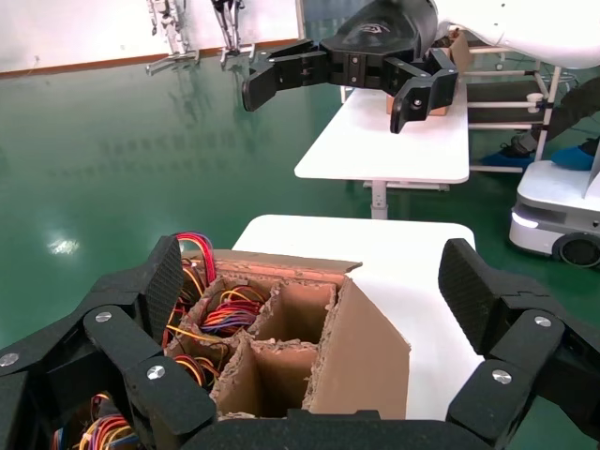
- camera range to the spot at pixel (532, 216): 1.839 m
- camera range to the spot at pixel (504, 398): 0.079 m
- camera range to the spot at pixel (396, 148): 1.601 m
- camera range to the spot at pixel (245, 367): 0.427 m
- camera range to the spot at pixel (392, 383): 0.449 m
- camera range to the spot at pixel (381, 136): 1.728 m
